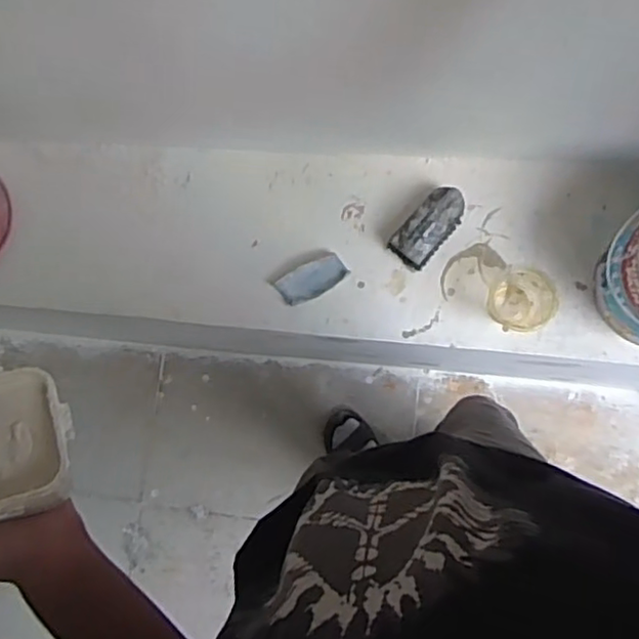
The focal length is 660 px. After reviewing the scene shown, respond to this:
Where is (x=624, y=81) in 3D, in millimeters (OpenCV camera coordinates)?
(411, -321, 888)

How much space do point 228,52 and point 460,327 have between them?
1.681ft

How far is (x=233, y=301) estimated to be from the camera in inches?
38.88

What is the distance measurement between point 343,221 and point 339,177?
0.221ft

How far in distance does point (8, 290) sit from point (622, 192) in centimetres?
93.2

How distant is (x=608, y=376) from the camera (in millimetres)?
1450

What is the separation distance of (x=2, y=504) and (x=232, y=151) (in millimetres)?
693

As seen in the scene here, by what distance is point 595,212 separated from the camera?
0.958 meters

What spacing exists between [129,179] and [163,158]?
0.209 feet

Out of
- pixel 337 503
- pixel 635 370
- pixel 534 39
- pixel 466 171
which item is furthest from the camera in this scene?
pixel 635 370

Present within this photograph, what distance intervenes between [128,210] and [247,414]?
2.138 feet

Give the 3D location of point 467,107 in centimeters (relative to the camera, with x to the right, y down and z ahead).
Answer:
(20.9, -30.0, 92.9)

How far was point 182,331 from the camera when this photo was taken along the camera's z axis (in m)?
1.546

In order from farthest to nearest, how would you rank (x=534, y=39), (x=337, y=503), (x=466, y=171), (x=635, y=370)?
(x=635, y=370)
(x=466, y=171)
(x=534, y=39)
(x=337, y=503)

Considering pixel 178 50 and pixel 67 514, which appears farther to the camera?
pixel 178 50

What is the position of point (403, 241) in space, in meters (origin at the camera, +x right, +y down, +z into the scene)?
(0.119, -0.110, 0.924)

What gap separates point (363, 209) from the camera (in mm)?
980

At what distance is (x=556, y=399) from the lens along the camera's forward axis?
149.3 cm

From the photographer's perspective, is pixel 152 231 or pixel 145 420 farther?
pixel 145 420

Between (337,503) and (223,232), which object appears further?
(223,232)

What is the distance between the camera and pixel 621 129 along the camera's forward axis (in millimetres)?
917

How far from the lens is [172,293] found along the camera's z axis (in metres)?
1.022

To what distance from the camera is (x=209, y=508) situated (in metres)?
1.497
